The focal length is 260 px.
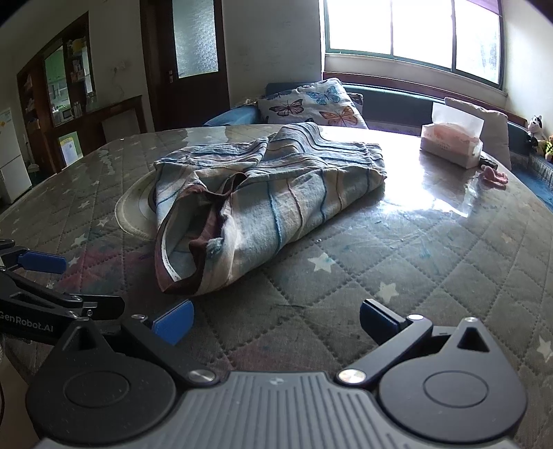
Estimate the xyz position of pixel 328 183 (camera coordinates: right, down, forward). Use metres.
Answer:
(0.058, -0.063, 0.275)

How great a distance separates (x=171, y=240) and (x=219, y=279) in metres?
0.082

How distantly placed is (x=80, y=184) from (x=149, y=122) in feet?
7.295

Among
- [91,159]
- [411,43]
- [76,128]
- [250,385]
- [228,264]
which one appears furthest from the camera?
[411,43]

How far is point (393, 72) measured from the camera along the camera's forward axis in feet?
6.186

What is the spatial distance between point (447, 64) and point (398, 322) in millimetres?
3016

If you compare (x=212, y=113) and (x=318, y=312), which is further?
(x=212, y=113)

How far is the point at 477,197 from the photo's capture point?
29.7cm

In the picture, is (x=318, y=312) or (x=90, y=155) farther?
(x=90, y=155)

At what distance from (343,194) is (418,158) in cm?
26.6

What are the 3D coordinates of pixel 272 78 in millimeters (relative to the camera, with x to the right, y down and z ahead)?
(-29, -1261, 1733)

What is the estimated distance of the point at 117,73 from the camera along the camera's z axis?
6.068 feet

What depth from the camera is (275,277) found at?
20.1 cm

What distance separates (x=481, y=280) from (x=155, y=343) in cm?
24.9

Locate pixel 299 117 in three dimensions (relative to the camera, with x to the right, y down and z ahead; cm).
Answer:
(13.9, -73.2, 142.2)

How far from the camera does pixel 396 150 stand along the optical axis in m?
0.449

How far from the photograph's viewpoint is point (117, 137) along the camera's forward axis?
90.13 inches

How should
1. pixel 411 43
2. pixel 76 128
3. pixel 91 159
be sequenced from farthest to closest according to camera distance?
pixel 411 43
pixel 76 128
pixel 91 159

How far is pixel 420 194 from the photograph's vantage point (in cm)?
30.0

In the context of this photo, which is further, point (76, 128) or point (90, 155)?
point (76, 128)

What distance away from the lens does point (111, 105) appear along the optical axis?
1.701 m

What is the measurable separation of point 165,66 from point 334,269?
8.993 ft

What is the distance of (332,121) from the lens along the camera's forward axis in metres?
1.404
